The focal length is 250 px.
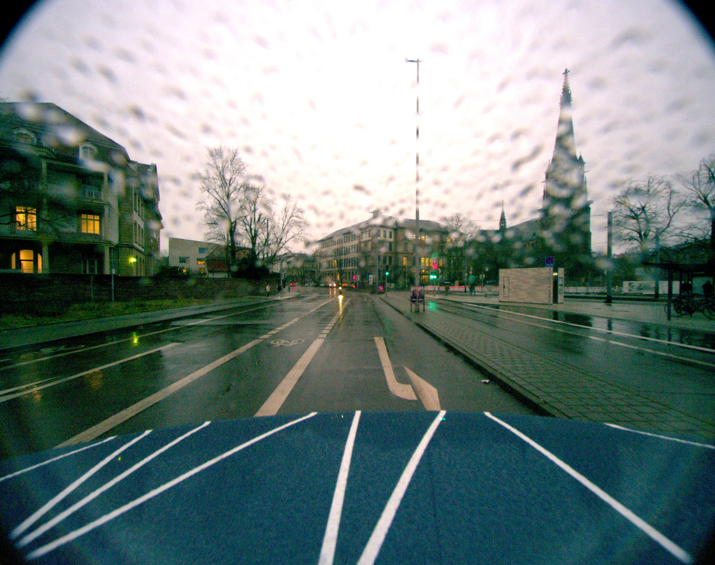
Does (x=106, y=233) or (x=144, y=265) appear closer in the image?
(x=106, y=233)

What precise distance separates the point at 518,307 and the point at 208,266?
238ft

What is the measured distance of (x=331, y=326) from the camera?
32.8 feet

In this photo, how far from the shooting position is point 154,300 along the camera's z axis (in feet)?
65.2

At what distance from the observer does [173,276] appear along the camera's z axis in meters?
24.8

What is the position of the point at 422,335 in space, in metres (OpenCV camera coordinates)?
(1.99, 1.58, 7.83)

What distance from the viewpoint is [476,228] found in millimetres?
65771

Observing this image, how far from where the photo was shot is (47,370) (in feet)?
17.5

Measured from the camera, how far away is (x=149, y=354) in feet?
20.9

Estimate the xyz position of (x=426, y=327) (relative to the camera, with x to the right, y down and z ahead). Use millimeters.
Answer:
(2310, 1449, 8544)

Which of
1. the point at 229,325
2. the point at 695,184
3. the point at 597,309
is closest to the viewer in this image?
the point at 229,325

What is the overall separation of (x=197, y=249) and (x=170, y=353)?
86.6 m

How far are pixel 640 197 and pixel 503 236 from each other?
1030 inches

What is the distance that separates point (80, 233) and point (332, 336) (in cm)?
3582

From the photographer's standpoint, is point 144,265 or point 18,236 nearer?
point 18,236

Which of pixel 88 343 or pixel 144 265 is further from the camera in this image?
pixel 144 265

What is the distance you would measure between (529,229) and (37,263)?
47.1 m

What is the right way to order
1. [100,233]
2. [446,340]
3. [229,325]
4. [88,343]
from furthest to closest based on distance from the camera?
[100,233] → [229,325] → [88,343] → [446,340]

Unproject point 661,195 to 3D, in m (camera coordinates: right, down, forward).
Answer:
(53.52, -15.84, 44.46)

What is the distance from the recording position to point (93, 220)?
97.6 feet

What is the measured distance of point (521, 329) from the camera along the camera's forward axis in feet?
65.0

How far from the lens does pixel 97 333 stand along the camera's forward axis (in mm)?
8929

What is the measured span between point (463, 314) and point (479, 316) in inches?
41.7
